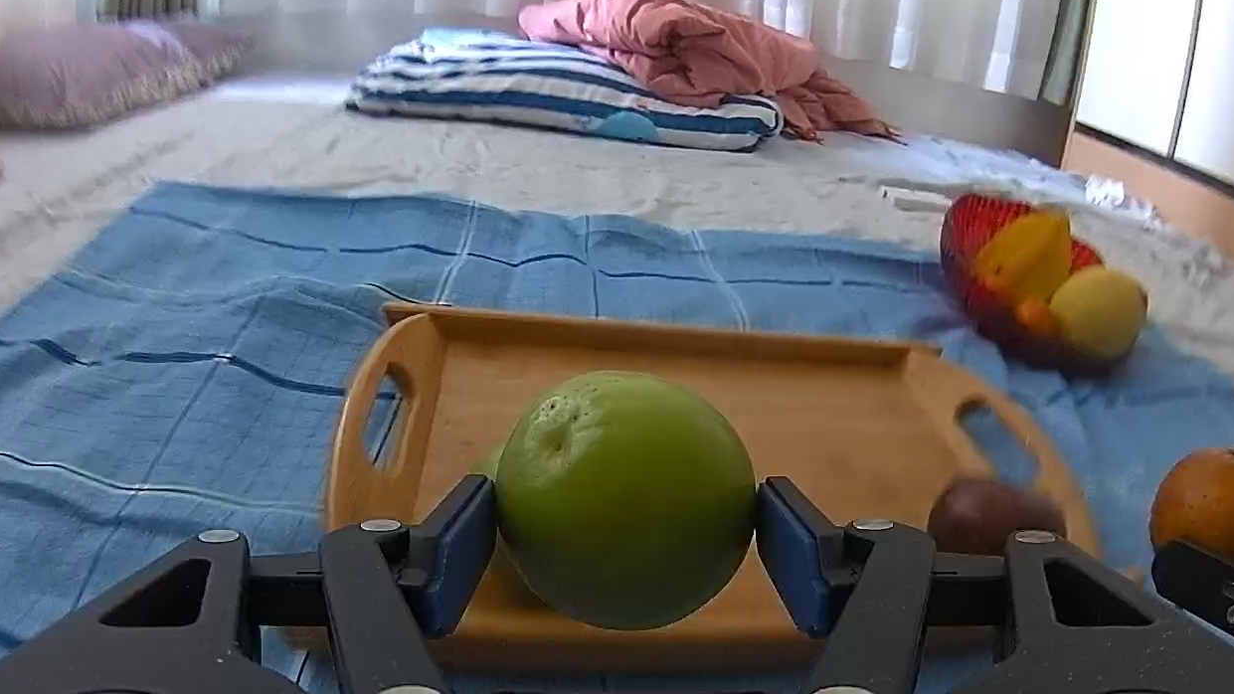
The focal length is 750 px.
Input: In normalised coordinates running from -1 at the right edge to +1 at the left edge, is the dark brown fruit seen at x=973, y=516's horizontal coordinate negative or positive?
Output: negative
Input: Moving leftward in the image from the large green fruit seen at x=625, y=489, is the gripper heading away from or toward the dark brown fruit seen at x=973, y=516?
Output: away from
